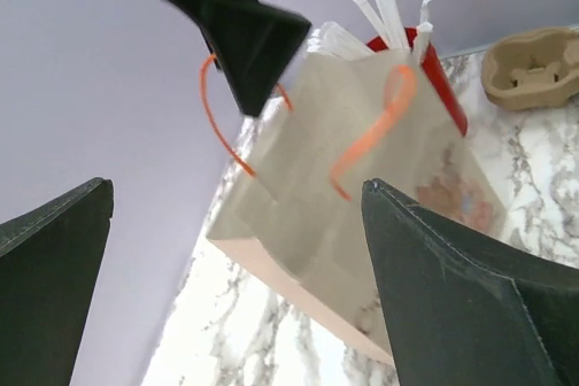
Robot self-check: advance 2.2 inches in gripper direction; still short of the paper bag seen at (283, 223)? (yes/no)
Yes.
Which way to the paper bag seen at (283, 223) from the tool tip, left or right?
Right.
